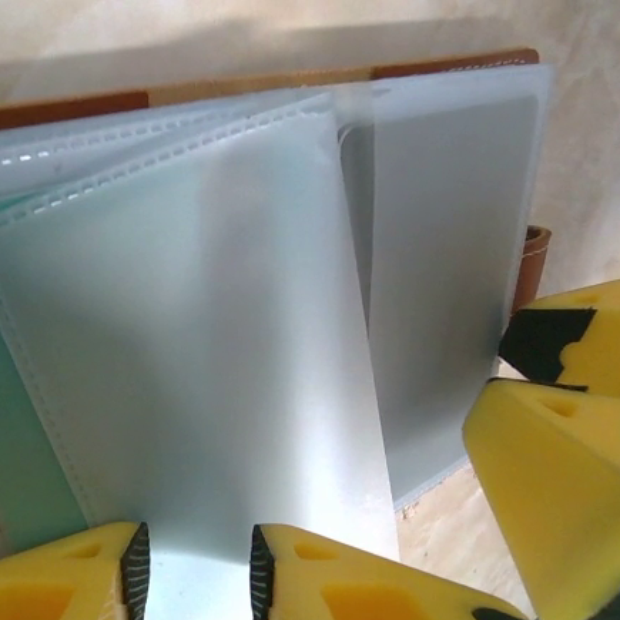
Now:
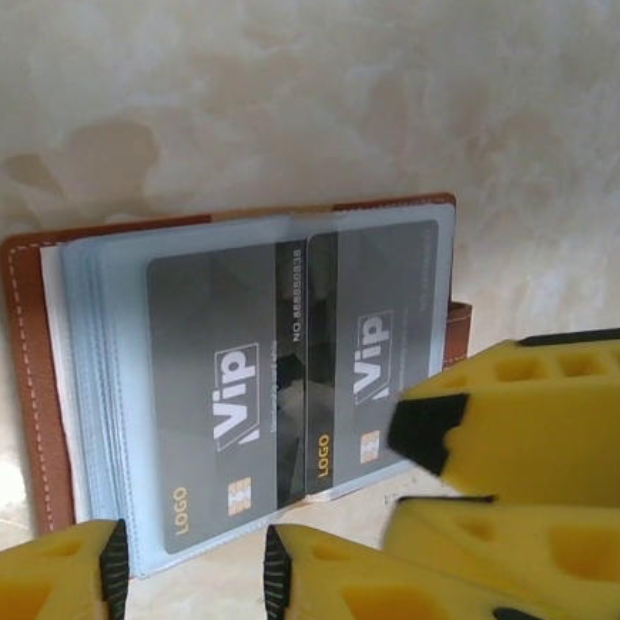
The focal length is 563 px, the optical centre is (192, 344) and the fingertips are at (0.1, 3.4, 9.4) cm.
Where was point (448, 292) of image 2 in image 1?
[528, 212]
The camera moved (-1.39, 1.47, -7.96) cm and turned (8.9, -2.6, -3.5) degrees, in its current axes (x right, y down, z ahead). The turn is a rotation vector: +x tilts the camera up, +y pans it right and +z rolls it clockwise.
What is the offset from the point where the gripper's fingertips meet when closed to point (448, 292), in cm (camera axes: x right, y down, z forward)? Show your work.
In image 1: (528, 212)
Lens distortion: small
Corrected for the turn = (528, 212) rotated by (-8.9, 2.6, 3.5) degrees = (561, 321)
Disparity in x = 561 - 448 = 113 px
Pixels from centre = 561 - 192 = 369 px
Depth = (focal length · move right - pixels from centre · move ahead) / disparity = (563 · (-1.39) - 369 · (-7.96)) / 113 = (-782.57 - (-2937.24)) / 113 = 2154.67 / 113 = 19.1 cm
Right of the camera = (x - centre x) · depth / focal length = (448 - 192) · 19.1 / 563 = 8.7 cm
Down from the camera = (y - centre y) · depth / focal length = (292 - 344) · 19.1 / 563 = -1.8 cm
From the fingertips = (right, down, depth) - fingertips = (8.7, -1.8, 19.1) - (0.1, 3.4, 9.4) = (8.6, -5.2, 9.7) cm
Between the fingers? no
